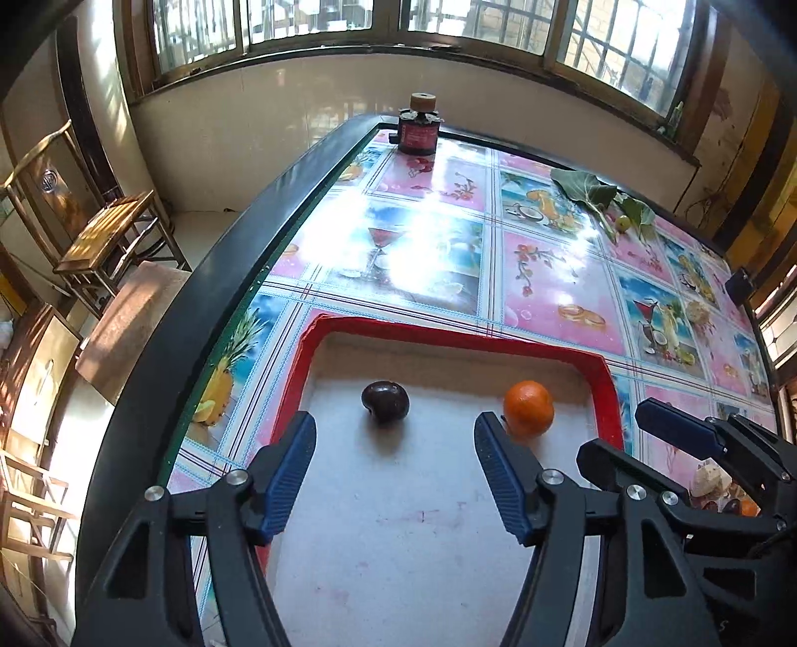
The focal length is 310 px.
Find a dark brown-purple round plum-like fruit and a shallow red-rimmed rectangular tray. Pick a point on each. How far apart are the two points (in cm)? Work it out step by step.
Dark brown-purple round plum-like fruit: pixel (386, 398), depth ≈ 16.1 cm
Shallow red-rimmed rectangular tray: pixel (394, 549), depth ≈ 13.7 cm
Offset across the image ≈ 8.1 cm
Depth offset = 16.1 - 13.7 = 2.4 cm
Straight-line distance = √(offset across the image² + depth offset²) = √(8.1² + 2.4²) = 8.4 cm
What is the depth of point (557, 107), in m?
0.745
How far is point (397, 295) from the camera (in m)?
0.232
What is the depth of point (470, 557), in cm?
13.4
